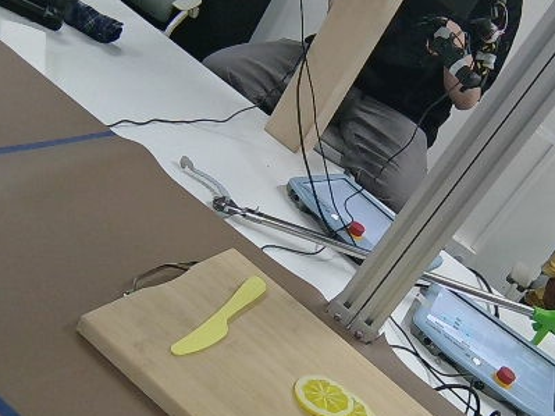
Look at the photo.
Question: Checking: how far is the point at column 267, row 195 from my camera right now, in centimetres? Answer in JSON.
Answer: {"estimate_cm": 120.1}

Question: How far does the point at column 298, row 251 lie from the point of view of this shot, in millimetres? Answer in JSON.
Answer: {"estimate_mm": 1083}

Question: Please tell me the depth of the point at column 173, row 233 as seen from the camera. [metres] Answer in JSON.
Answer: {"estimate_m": 0.748}

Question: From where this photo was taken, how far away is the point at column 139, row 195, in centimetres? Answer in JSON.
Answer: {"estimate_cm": 77.9}

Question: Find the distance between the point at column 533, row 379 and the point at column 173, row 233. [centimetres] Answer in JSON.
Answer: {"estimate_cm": 69.5}

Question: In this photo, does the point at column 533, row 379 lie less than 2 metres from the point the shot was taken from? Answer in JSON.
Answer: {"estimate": true}

